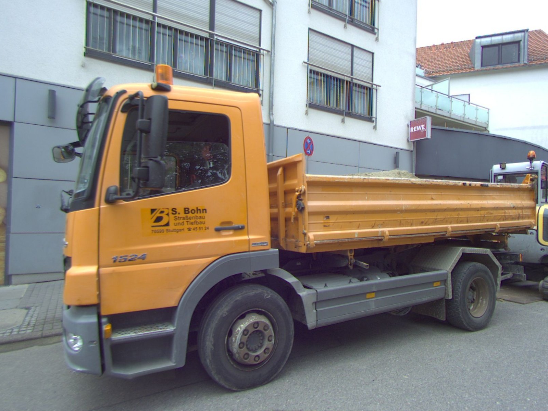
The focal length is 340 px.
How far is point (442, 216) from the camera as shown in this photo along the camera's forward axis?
4052 mm

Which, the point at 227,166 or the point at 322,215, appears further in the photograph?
the point at 322,215

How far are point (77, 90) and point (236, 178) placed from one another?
1.34 m

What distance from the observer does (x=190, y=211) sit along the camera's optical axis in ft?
8.80

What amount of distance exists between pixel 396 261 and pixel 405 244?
20.4 inches

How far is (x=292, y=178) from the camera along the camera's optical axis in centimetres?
328

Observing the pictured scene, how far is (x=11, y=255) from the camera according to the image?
20.2ft

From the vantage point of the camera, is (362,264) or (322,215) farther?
(362,264)

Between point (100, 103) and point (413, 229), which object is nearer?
point (100, 103)

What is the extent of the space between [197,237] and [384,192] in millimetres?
2040

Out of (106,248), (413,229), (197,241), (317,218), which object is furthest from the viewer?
(413,229)

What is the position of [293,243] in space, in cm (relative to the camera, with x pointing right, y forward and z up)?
(19, 325, -36)

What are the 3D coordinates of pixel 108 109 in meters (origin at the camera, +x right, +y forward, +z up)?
(-1.22, 2.51, 0.68)

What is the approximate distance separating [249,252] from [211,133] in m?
1.73

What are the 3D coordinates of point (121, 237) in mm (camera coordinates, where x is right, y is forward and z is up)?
(-1107, 2472, -224)

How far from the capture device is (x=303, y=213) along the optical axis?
3.14 m

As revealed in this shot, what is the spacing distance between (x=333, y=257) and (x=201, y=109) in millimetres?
1920

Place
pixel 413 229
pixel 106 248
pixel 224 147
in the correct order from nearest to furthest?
pixel 106 248
pixel 224 147
pixel 413 229

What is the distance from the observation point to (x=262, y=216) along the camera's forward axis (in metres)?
3.01

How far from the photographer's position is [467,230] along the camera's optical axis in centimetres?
442

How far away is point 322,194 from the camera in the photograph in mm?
3232

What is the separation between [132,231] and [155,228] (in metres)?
0.16

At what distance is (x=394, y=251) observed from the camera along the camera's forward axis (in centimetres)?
472
